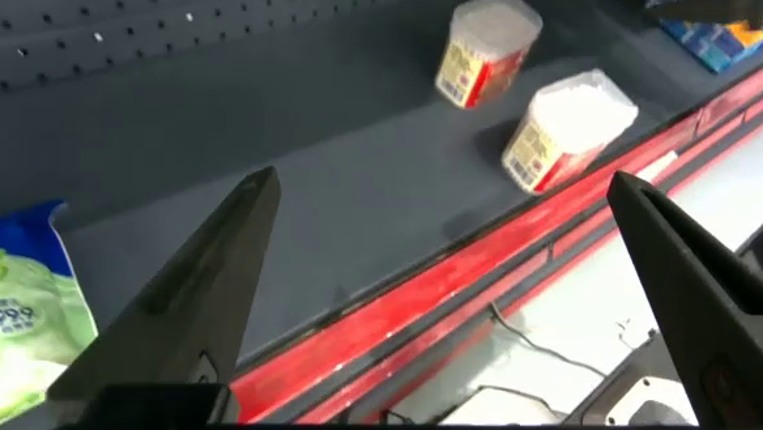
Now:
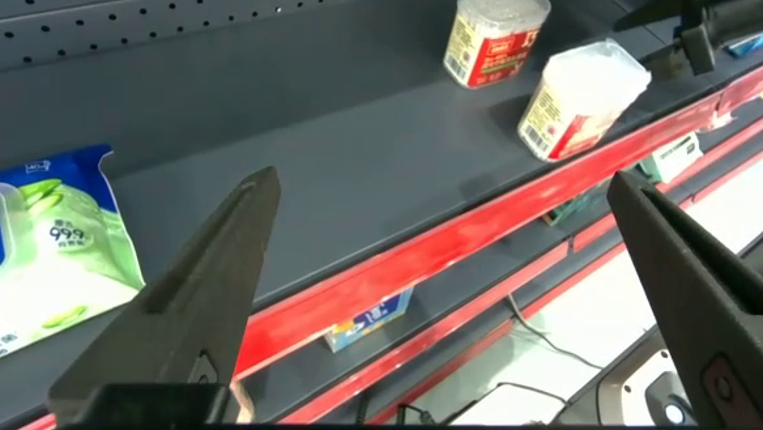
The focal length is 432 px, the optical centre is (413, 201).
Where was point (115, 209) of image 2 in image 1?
[70, 272]
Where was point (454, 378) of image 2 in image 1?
[435, 380]
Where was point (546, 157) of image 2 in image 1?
[531, 190]
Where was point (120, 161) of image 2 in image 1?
[75, 210]
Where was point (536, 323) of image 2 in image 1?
[515, 322]
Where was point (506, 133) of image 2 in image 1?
[490, 164]
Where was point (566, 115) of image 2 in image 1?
[552, 152]
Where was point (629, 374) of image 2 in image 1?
[611, 405]
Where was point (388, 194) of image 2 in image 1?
[370, 237]
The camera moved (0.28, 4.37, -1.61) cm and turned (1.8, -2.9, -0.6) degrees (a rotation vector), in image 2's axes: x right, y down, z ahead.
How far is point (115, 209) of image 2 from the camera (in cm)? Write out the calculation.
In image 1: (70, 272)
Lens distortion: small
With the camera's turn undone = (70, 272) rotated by (-1.8, 2.9, 0.6) degrees = (102, 280)
Parallax in y = 280 - 209 = 71 px
Pixels from centre = 280 - 201 = 79 px
Depth = (focal length * move down - pixels from centre * move ahead) / parallax = (432 * 4.37 - 79 * (-1.61)) / 71 = (1887.84 - (-127.19)) / 71 = 2015.03 / 71 = 28.4 cm
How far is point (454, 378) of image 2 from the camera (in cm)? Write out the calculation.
In image 1: (435, 380)
Lens distortion: small
With the camera's turn undone = (435, 380) rotated by (-1.8, 2.9, 0.6) degrees = (455, 397)
Parallax in y = 397 - 378 = 19 px
Pixels from centre = 397 - 201 = 196 px
Depth = (focal length * move down - pixels from centre * move ahead) / parallax = (432 * 4.37 - 196 * (-1.61)) / 19 = (1887.84 - (-315.56)) / 19 = 2203.4 / 19 = 116.0 cm
